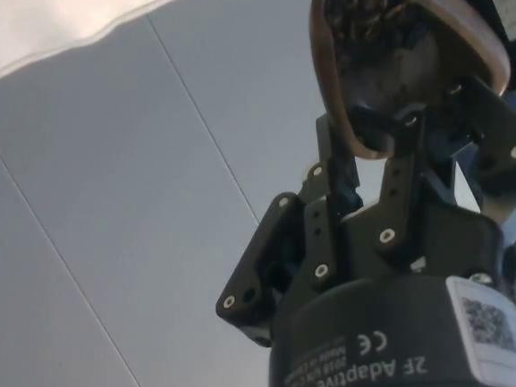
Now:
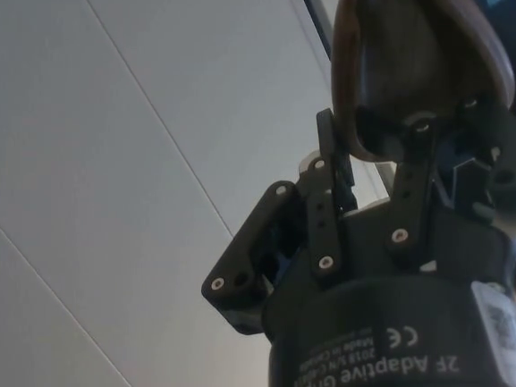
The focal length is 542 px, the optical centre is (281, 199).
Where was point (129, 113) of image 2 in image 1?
[224, 207]
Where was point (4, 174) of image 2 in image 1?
[106, 262]
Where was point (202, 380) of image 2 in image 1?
out of view
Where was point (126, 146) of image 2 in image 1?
[220, 238]
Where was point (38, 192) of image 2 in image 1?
[135, 281]
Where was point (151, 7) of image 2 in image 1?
[251, 110]
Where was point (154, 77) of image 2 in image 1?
[250, 173]
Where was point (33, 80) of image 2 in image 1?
[142, 174]
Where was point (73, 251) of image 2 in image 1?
[162, 343]
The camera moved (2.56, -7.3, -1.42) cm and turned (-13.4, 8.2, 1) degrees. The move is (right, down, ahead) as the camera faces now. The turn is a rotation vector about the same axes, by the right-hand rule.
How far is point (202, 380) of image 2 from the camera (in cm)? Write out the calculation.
Same point in image 1: out of view, so can't triangulate
Depth: about 143.3 cm
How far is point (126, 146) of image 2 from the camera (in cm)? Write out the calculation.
Same point in image 1: (220, 238)
Lens distortion: small
With the camera's turn undone = (220, 238) rotated by (13.4, -8.2, -1) degrees = (138, 111)
Disparity in y = 111 - 146 = -35 px
Pixels from centre = 111 - 199 = -88 px
Depth = (focal length * move down - pixels from centre * move ahead) / disparity = (542 * (-7.3) - (-88) * (-1.42)) / (-35) = (-3956.6 - 124.96) / (-35) = -4081.56 / (-35) = 116.6 cm
